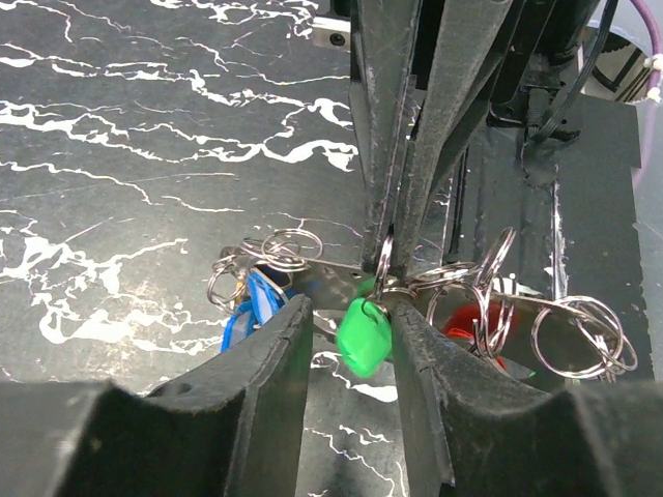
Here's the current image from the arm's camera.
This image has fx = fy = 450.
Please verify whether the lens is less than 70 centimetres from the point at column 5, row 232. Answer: yes
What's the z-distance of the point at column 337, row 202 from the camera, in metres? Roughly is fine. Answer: 0.29 metres
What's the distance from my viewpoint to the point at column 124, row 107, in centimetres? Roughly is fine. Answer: 33 centimetres
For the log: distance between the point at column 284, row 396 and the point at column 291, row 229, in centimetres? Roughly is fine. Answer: 20 centimetres
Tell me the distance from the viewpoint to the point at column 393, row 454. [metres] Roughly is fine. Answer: 0.22 metres
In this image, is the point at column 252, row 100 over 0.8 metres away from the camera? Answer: no
